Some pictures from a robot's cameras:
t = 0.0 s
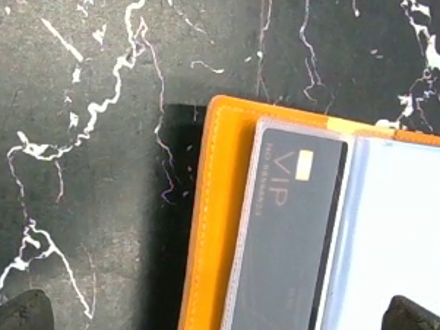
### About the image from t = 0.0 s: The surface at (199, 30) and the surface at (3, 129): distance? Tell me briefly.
Approximately 7.6 centimetres.

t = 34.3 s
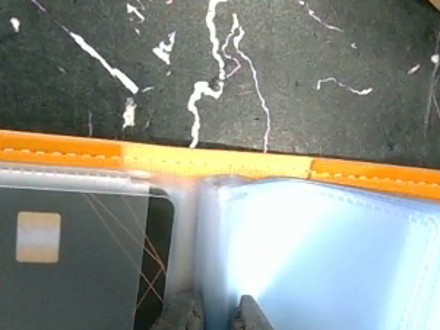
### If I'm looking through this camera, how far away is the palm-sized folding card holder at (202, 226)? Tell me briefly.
13.4 centimetres.

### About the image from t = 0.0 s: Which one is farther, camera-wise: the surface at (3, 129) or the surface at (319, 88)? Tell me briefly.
The surface at (319, 88), by depth.

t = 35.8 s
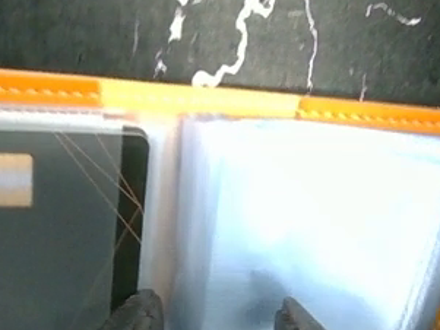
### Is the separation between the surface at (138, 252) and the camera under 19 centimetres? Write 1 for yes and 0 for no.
1

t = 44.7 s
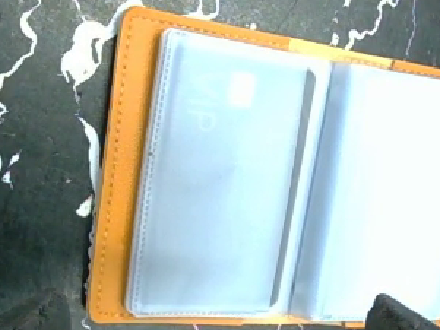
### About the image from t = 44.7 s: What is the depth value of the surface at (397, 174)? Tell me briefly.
It's about 23.4 centimetres away.

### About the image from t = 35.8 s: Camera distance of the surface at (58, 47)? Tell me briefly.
Maybe 12.9 centimetres.

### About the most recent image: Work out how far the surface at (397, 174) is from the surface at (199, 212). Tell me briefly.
Somewhere around 7.7 centimetres.

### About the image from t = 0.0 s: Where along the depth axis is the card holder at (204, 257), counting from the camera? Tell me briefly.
21.1 centimetres or so.

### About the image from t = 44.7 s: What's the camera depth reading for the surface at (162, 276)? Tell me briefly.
The depth is 21.0 centimetres.

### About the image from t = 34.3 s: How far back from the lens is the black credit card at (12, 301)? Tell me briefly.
Estimated at 13.0 centimetres.

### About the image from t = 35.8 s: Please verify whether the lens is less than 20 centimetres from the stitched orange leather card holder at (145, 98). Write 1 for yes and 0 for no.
1

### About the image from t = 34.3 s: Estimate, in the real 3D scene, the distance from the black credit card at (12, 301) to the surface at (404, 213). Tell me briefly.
Around 8.6 centimetres.

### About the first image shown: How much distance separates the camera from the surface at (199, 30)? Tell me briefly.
23.0 centimetres from the camera.

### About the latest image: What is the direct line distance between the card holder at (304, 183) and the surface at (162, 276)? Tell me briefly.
~6.0 centimetres

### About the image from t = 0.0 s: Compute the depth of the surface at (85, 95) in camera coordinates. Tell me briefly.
Maybe 21.4 centimetres.

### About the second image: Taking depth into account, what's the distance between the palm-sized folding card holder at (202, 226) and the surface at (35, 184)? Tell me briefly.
~3.5 centimetres

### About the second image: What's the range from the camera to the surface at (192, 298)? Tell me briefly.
Its depth is about 13.5 centimetres.

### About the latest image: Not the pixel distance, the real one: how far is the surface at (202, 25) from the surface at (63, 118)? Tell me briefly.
My estimate is 5.4 centimetres.

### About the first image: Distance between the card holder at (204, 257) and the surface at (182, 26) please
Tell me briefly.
Straight line: 8.1 centimetres.

